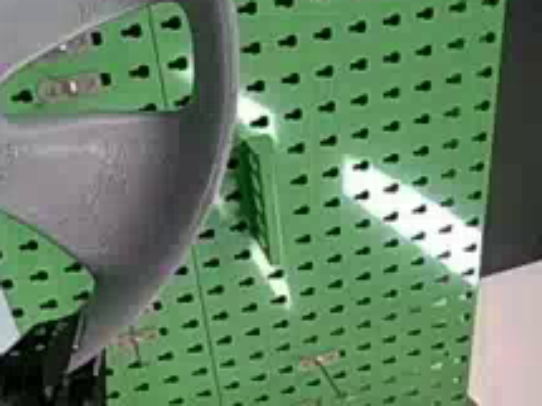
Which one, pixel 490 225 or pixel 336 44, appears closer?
pixel 336 44

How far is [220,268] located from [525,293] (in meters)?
0.73

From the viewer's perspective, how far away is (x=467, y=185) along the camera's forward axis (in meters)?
0.92

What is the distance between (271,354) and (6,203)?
2.510ft

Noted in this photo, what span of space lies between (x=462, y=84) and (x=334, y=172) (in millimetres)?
221

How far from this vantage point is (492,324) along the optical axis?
1231mm

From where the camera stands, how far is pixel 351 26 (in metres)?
0.76

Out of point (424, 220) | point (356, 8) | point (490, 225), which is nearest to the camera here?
point (356, 8)

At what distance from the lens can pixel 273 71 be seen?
73.9 centimetres

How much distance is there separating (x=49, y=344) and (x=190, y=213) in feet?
0.30

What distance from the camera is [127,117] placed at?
0.818ft

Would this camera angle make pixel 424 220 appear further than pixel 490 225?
No

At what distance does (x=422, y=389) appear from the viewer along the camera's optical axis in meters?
1.09

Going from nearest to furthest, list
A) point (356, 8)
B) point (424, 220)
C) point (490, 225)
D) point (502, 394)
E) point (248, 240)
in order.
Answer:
point (356, 8) < point (248, 240) < point (424, 220) < point (490, 225) < point (502, 394)

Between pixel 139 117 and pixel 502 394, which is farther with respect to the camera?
pixel 502 394

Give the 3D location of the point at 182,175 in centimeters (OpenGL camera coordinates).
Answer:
(-4.4, 1.4, -26.5)

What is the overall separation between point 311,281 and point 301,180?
0.17 metres

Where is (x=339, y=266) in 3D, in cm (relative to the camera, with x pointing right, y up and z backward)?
(10.6, -10.2, -90.0)

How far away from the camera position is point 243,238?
2.694 feet

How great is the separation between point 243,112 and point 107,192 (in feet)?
1.66

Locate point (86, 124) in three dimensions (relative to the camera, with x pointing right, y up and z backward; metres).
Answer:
(-0.081, 0.035, -0.232)

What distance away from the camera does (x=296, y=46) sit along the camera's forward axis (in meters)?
0.74

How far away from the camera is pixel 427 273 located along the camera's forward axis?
97.1cm
